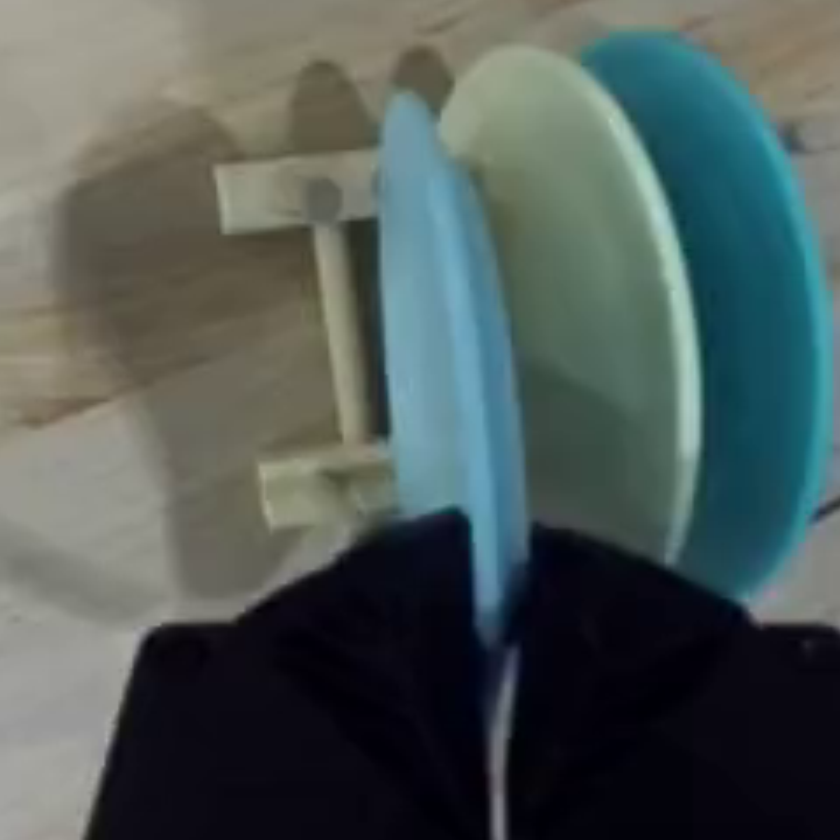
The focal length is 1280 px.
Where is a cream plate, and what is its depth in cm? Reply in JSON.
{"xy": [582, 292], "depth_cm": 22.0}
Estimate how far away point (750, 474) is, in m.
0.222
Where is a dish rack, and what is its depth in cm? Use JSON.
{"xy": [288, 194], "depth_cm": 28.6}
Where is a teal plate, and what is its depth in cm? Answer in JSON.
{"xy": [740, 274], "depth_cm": 21.7}
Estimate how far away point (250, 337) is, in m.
0.301
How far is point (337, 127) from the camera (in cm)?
29.7
